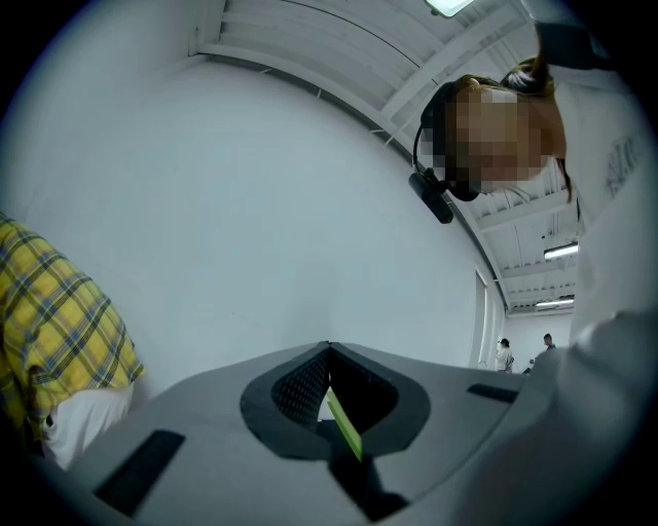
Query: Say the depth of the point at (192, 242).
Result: 457 mm
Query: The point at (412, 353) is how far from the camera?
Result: 828 mm
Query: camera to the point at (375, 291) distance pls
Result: 781 mm
